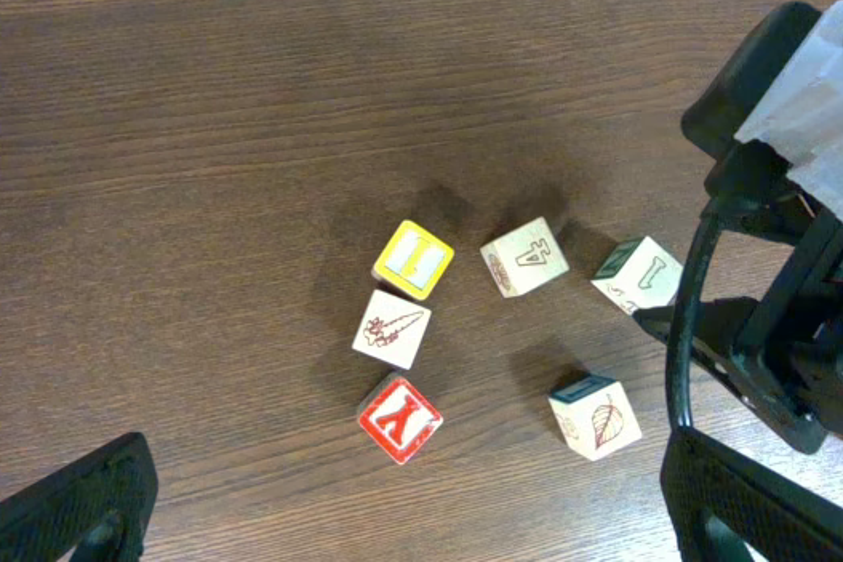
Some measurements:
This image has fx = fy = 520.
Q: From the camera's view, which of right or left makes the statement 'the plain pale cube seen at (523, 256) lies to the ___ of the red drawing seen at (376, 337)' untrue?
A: left
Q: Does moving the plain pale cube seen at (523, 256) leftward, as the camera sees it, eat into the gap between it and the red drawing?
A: yes
